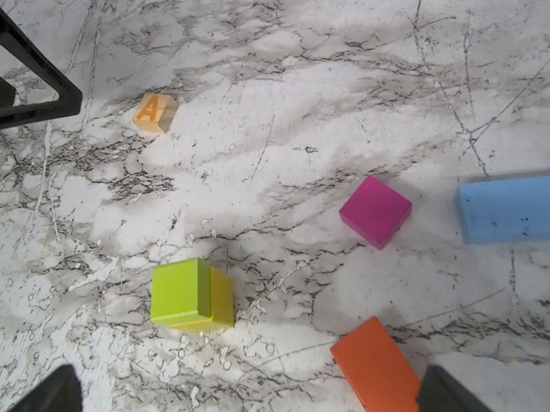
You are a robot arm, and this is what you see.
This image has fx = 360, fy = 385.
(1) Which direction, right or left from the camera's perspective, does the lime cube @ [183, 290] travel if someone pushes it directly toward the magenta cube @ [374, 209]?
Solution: Right.
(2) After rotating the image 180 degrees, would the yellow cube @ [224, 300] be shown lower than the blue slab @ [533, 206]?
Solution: No.
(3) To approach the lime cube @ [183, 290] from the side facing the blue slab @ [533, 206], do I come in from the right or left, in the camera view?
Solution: Right.
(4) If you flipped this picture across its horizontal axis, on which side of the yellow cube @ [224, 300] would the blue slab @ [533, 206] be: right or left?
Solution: Right.
